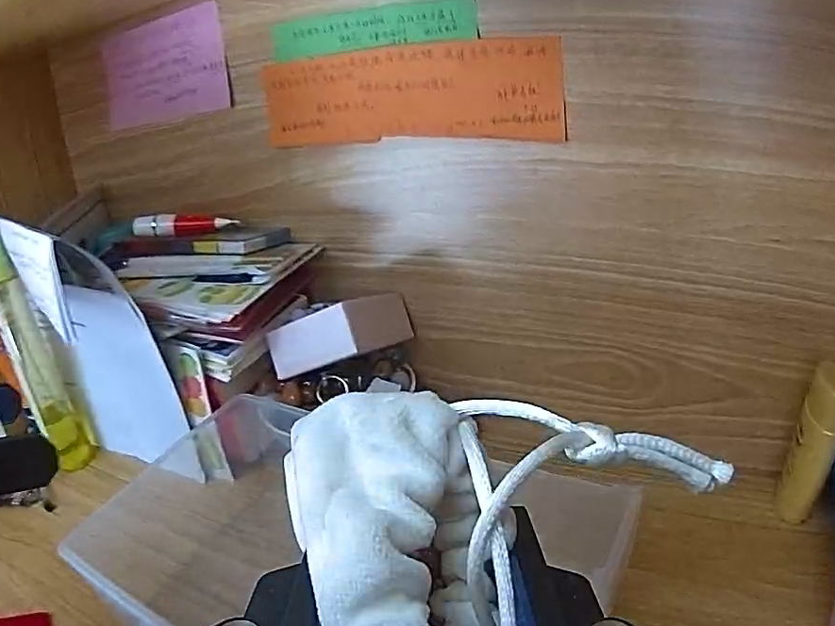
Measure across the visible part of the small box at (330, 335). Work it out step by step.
Real size ≈ 9.9 cm
Edge pixels: (270, 355), (406, 311)
Size in pixels = sqrt((406 - 270)^2 + (355 - 311)^2) = 143 px
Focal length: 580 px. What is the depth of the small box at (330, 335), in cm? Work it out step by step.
Depth = focal length * real size / size in pixels = 580 * 9.9 / 143 = 40.2 cm
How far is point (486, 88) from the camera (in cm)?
31.0
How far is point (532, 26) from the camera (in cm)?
27.8
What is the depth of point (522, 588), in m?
0.09
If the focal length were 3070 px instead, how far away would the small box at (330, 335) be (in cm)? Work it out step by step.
Depth = focal length * real size / size in pixels = 3070 * 9.9 / 143 = 212.5 cm
